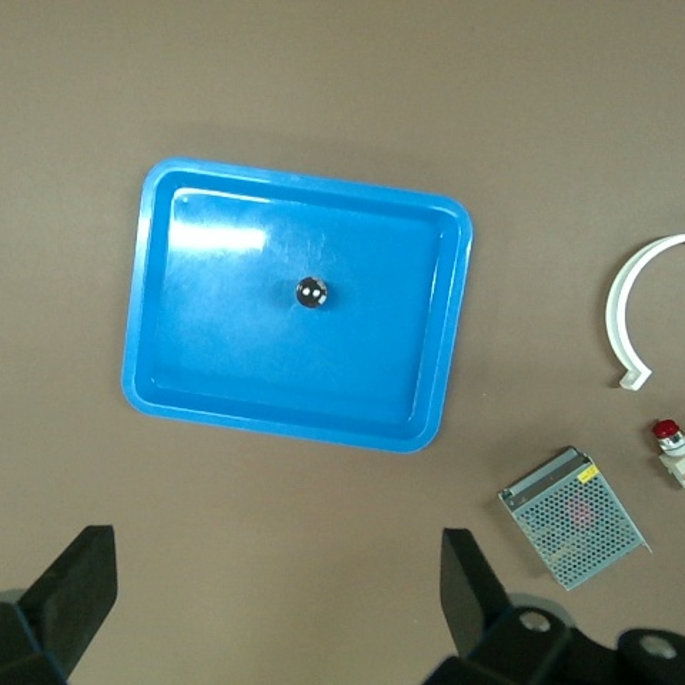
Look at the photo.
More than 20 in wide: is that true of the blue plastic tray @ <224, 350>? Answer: no
